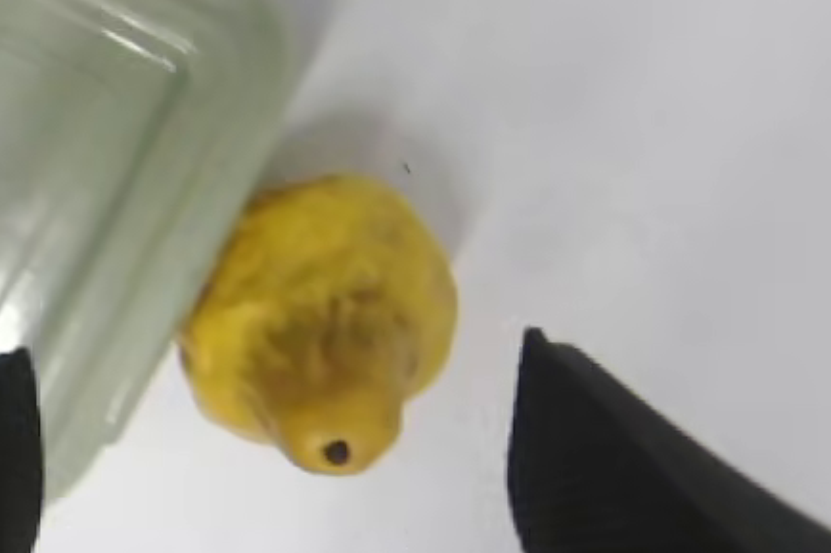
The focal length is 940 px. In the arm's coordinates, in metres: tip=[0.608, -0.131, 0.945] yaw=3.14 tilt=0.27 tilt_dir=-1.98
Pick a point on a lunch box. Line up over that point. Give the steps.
Lunch box: pixel (18, 215)
Where the gripper would land: (226, 253)
Gap right in the picture ≈ -0.046 m
Gap up in the picture ≈ 0.011 m
Picture right, in the arm's axes = (cos(yaw), sin(yaw)) = (cos(3.14), sin(3.14)) = (-1.000, 0.002)
Picture up, in the arm's axes = (-sin(yaw), cos(yaw)) = (-0.002, -1.000)
Move = gap right × picture right + gap up × picture up = -0.046 × (-1.000, 0.002) + 0.011 × (-0.002, -1.000) = (0.046, -0.011) m
Target = tip + move = (0.608, -0.131) + (0.046, -0.011) = (0.654, -0.142) m
Distance to move = √(0.046² + (-0.011)²) = 0.047 m
Lined up to begin with (within 0.02 m)? 0.047 ≥ 0.02, so no
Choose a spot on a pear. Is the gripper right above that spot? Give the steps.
Pear: pixel (324, 316)
Where the gripper would land: (226, 253)
Gap right in the picture ≈ 0.021 m
Gap up in the picture ≈ -0.013 m
Picture right, in the arm's axes = (cos(yaw), sin(yaw)) = (cos(3.14), sin(3.14)) = (-1.000, 0.002)
Picture up, in the arm's axes = (-sin(yaw), cos(yaw)) = (-0.002, -1.000)
Move = gap right × picture right + gap up × picture up = 0.021 × (-1.000, 0.002) + (-0.013) × (-0.002, -1.000) = (-0.021, 0.013) m
Target = tip + move = (0.608, -0.131) + (-0.021, 0.013) = (0.587, -0.118) m
Distance to move = √((-0.021)² + 0.013²) = 0.025 m
Lined up (within 0.02 m)? 0.025 ≥ 0.02, so no
